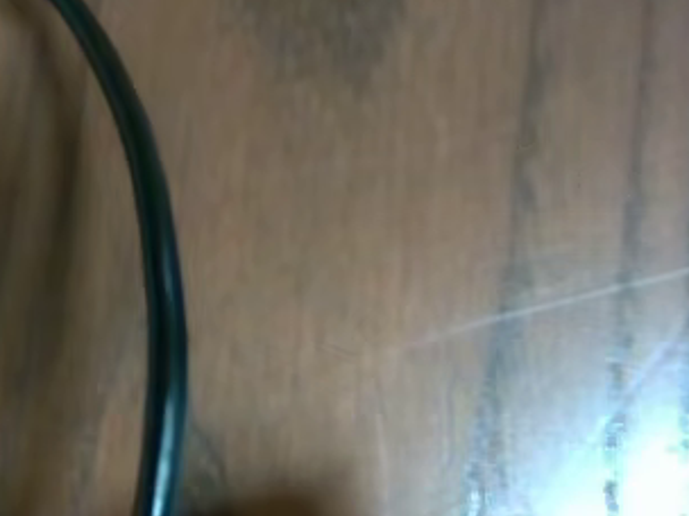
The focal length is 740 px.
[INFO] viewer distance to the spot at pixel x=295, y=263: 13.0 centimeters
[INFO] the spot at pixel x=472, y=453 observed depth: 12.5 centimeters
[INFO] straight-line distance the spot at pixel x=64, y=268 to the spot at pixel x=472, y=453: 7.7 centimeters
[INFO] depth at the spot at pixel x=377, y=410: 12.5 centimeters
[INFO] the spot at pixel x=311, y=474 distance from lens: 12.1 centimeters
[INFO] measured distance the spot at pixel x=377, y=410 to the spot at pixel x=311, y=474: 1.5 centimeters
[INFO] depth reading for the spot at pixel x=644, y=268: 13.4 centimeters
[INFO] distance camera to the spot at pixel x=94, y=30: 13.6 centimeters
